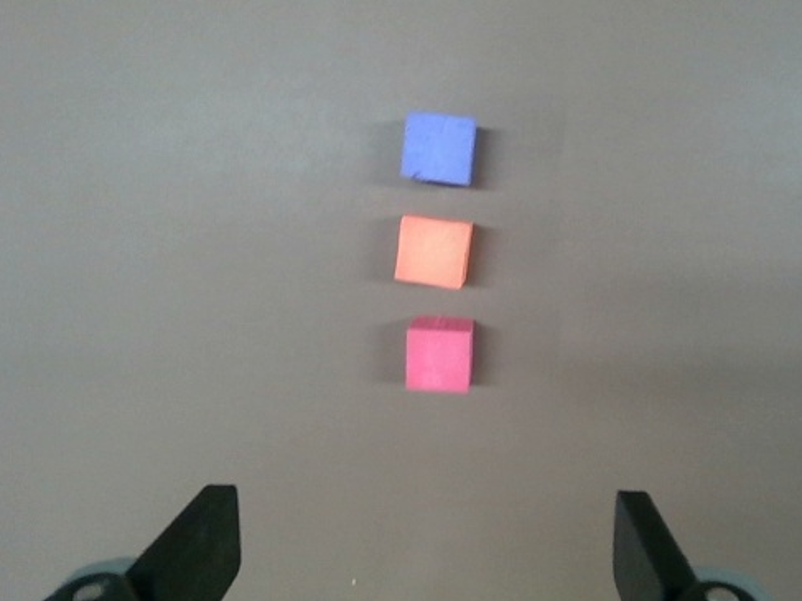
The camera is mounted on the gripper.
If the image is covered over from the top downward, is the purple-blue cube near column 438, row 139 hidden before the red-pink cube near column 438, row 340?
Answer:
yes
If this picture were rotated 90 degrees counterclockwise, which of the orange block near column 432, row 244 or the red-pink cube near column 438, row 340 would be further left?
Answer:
the orange block
